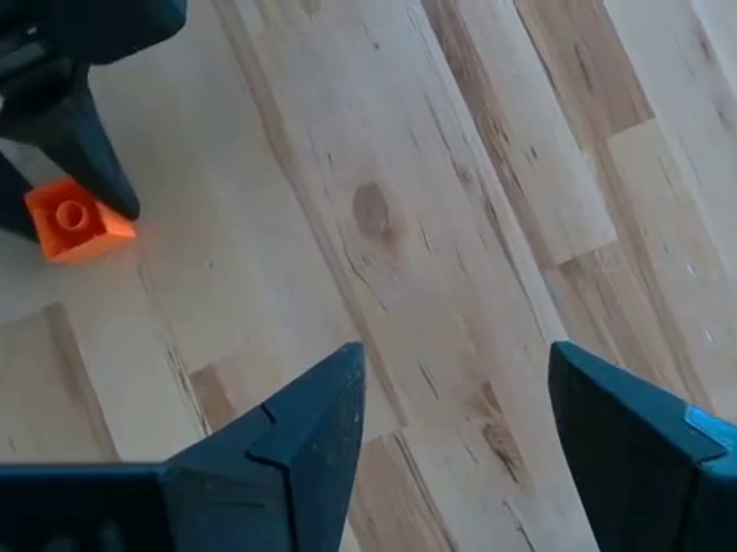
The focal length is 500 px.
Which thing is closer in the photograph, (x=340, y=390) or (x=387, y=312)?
(x=340, y=390)

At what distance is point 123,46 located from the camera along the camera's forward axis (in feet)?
0.59

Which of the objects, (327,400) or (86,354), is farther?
(86,354)

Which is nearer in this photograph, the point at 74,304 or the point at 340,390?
the point at 340,390

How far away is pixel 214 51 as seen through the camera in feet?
0.86

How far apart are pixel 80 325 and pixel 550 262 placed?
232 millimetres

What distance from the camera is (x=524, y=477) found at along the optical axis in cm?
23.5

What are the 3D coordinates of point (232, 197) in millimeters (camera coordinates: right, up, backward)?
(-66, 39, -255)

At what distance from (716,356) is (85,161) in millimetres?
300

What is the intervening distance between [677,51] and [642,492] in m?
0.26

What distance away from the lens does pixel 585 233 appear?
242 millimetres

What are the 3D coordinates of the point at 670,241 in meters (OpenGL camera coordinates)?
(0.153, 0.018, -0.239)

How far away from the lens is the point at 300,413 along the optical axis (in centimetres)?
7.3

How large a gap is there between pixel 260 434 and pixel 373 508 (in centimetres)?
19.5

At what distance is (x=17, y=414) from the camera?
25.4cm

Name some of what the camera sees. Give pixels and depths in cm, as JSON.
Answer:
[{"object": "orange block", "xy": [77, 223], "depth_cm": 22.7}]

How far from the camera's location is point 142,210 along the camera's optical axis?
25.7cm

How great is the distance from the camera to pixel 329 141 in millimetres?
254
